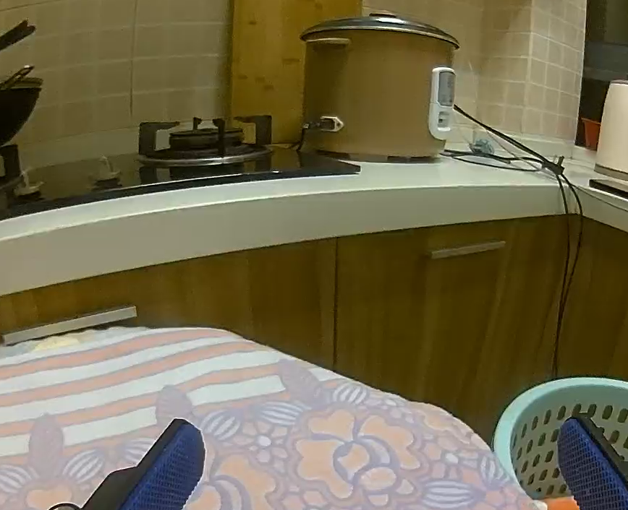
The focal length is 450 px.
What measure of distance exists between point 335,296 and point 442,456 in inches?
10.95

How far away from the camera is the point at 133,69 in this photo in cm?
82.2

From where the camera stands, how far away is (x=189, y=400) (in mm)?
293

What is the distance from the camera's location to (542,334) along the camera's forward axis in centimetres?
73.9

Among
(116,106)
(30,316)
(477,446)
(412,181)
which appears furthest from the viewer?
(116,106)

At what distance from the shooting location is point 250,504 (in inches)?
8.41

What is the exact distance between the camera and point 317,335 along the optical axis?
52.0 centimetres

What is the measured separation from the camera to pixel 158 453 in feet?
0.29

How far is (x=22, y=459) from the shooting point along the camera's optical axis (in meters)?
0.23

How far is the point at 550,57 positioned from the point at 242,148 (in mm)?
928

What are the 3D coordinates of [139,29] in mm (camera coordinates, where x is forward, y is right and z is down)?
(797, -379, -473)

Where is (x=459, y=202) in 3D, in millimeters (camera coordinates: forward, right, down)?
(533, 180, -68)

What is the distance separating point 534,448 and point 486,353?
0.29 metres

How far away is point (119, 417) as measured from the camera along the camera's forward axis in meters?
0.28

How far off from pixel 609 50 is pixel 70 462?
5.047ft

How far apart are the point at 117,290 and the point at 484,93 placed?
3.795 feet

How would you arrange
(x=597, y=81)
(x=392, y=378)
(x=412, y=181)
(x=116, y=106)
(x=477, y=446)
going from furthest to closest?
(x=597, y=81)
(x=116, y=106)
(x=392, y=378)
(x=412, y=181)
(x=477, y=446)

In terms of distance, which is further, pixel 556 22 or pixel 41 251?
pixel 556 22

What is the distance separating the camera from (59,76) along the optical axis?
2.479 ft

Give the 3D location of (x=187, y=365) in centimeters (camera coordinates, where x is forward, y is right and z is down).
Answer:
(33.2, -10.1, 8.4)

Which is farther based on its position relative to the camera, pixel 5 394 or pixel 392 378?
pixel 392 378

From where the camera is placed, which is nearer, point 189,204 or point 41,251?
point 41,251

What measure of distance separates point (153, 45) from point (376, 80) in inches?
19.96
